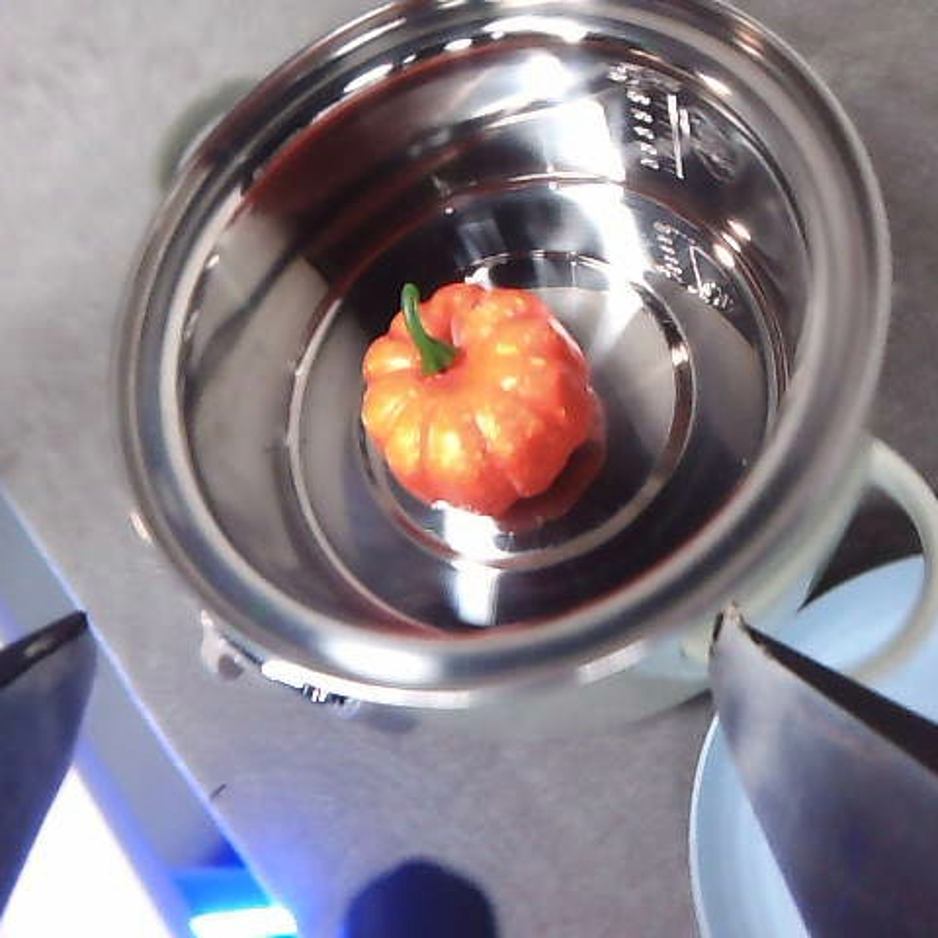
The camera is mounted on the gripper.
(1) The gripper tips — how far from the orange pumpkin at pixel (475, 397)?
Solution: roughly 6.2 in
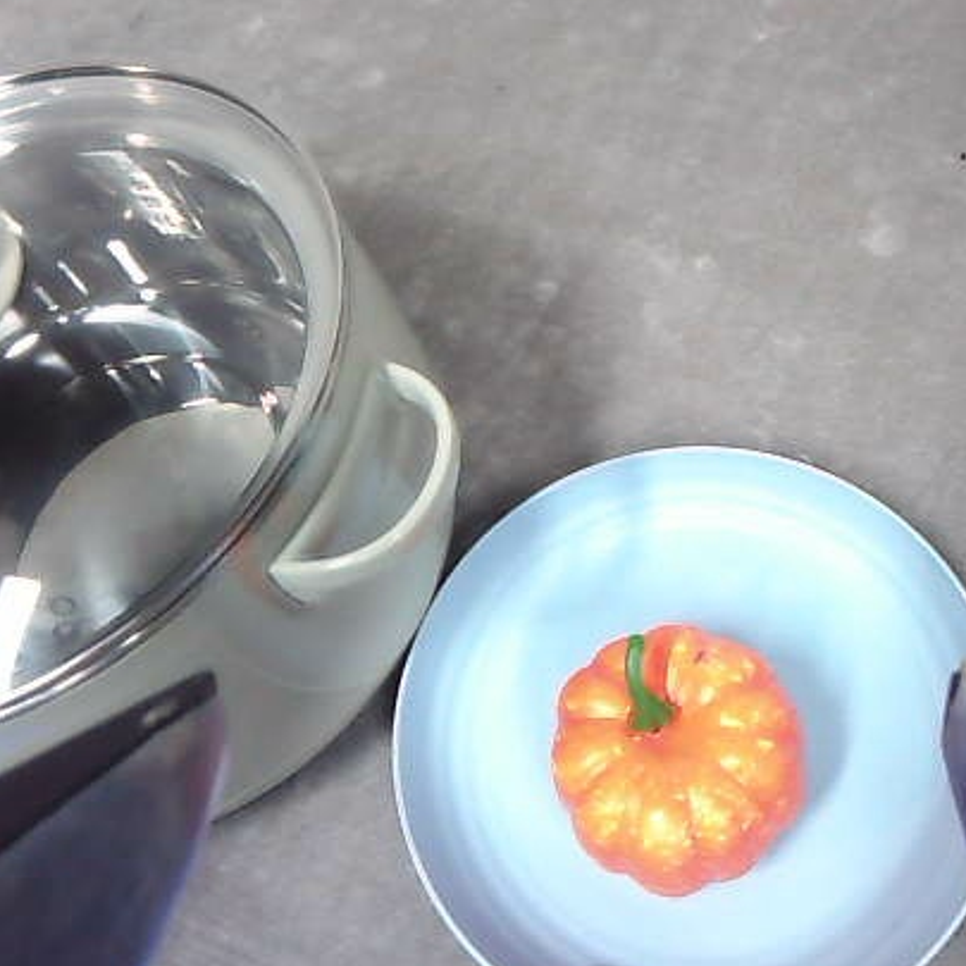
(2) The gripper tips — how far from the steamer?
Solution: roughly 6.6 in
